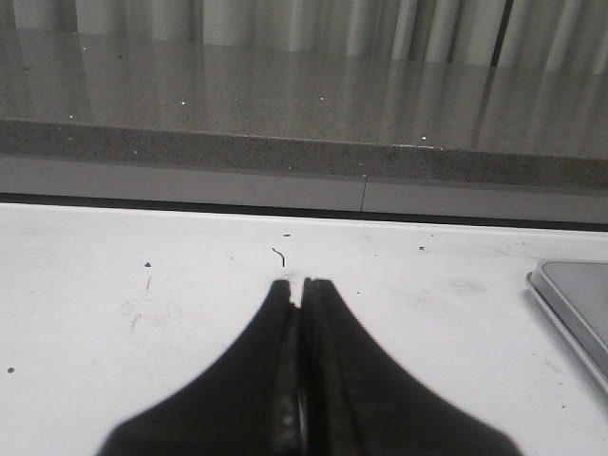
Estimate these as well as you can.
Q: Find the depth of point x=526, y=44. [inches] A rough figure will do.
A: 44 in
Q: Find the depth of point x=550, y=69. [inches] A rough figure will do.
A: 44 in
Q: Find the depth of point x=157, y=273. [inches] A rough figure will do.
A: 17 in
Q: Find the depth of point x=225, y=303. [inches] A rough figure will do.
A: 16 in
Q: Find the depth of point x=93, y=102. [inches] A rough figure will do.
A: 23 in
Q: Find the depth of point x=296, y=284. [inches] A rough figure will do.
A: 17 in
